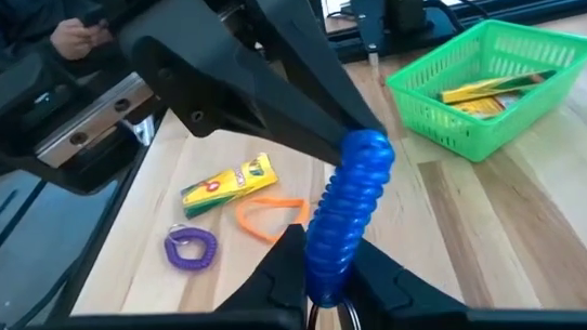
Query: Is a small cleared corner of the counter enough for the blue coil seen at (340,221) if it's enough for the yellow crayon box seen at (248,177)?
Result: Yes
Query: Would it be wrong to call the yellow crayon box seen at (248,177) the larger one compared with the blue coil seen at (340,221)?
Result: No
